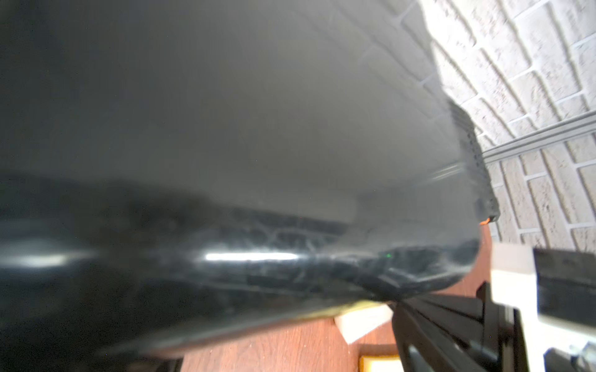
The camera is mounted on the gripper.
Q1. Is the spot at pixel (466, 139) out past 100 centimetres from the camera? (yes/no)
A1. No.

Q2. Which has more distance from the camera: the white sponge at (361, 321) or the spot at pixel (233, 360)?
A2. white sponge at (361, 321)

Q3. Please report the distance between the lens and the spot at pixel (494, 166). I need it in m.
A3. 0.697

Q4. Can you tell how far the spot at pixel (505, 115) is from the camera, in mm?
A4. 567

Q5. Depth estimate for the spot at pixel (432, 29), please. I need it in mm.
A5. 397

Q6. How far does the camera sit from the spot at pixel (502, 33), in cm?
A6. 39.4

